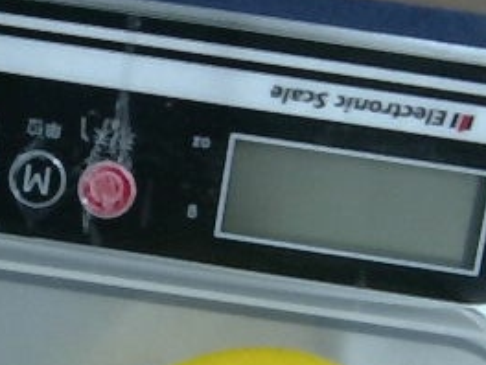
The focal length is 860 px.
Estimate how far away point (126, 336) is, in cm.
16.6
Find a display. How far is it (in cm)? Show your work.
Position in the image: (354, 207)
Edges: (221, 184), (485, 225)
Span in pixels = √((485 - 221)² + (225 - 184)²) = 267 px
Physical span ≈ 5.5 cm
Depth = focal length × physical span / span in pixels = 860 × 5.5 / 267 = 17.7 cm
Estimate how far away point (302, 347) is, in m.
0.165
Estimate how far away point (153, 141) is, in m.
0.176
